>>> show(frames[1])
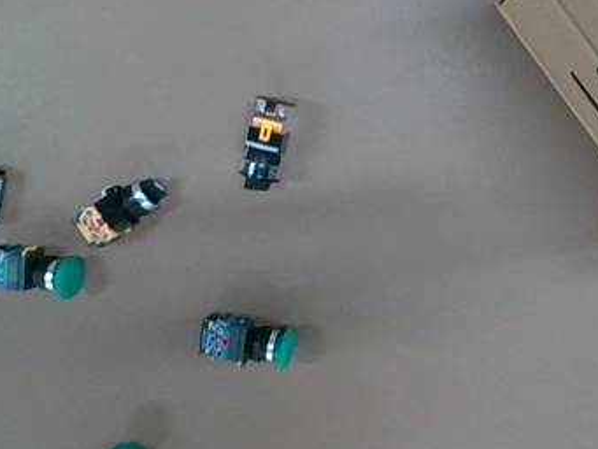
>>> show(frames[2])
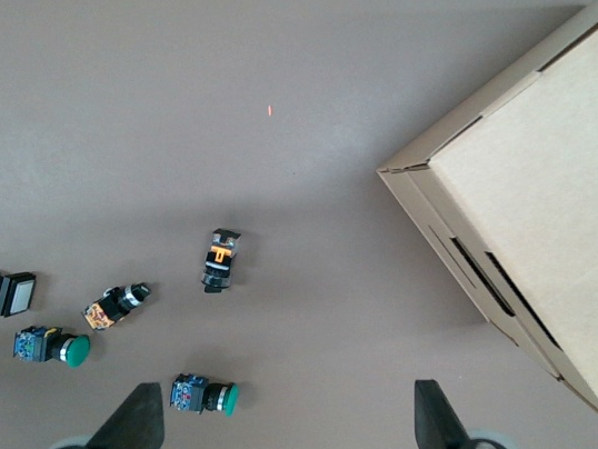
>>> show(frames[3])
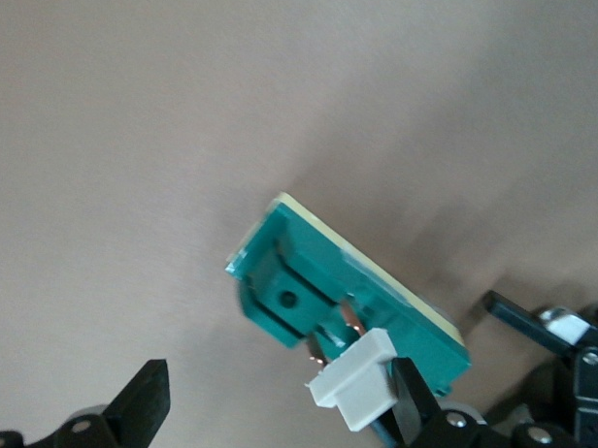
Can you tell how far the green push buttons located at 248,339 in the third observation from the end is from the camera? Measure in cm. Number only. 59.9
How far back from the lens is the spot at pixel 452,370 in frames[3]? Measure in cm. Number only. 17.3
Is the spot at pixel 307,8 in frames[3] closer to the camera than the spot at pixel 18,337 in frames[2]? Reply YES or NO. YES
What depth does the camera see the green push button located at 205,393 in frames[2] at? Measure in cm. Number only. 53.8
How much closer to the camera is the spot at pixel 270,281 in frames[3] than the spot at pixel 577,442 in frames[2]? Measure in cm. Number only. 39.2
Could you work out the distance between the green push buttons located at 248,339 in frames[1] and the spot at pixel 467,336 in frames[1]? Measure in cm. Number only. 19.3
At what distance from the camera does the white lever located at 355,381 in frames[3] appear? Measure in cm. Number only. 14.8
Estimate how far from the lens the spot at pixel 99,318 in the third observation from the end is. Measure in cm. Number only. 64.4
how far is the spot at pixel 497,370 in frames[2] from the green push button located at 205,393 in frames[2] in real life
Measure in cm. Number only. 37.4
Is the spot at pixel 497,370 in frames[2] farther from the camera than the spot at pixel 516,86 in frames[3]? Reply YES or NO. YES
